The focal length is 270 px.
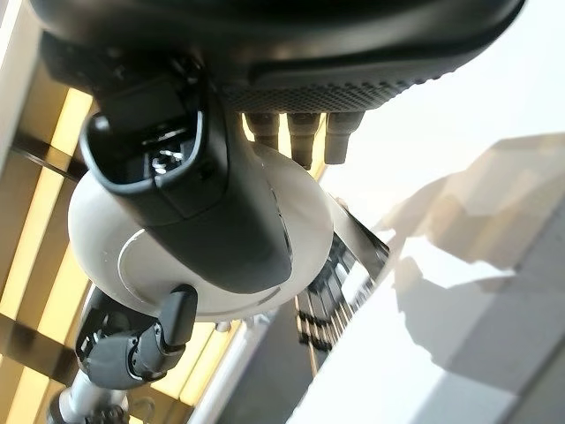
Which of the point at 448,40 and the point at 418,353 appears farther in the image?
the point at 418,353

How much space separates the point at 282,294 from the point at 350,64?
16.2 centimetres

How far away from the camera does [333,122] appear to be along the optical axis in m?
0.13

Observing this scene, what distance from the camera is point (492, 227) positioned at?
0.588ft

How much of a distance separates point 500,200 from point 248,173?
0.20 meters

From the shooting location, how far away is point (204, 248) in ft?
0.23

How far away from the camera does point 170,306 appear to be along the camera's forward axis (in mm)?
174

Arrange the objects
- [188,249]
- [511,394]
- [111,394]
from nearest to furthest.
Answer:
[188,249] < [511,394] < [111,394]

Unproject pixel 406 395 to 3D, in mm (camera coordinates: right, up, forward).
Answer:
(83, -116, 178)

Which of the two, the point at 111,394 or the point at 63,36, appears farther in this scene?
the point at 111,394

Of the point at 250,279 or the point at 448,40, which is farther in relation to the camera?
the point at 250,279

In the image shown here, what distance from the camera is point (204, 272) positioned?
82 millimetres

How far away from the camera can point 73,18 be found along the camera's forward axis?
0.125ft

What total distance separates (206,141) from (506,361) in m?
0.17

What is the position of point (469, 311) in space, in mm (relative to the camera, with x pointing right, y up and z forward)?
(116, -56, 164)

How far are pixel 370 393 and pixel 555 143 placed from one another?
0.711ft

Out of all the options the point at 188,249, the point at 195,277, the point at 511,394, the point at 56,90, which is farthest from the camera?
the point at 56,90

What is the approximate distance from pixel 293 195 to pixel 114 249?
0.357 feet

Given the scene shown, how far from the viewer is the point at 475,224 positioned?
0.640 feet

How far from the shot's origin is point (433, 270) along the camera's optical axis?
21.5cm

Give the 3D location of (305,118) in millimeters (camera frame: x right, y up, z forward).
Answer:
(12, 49, 128)

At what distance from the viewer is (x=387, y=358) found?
0.709 ft
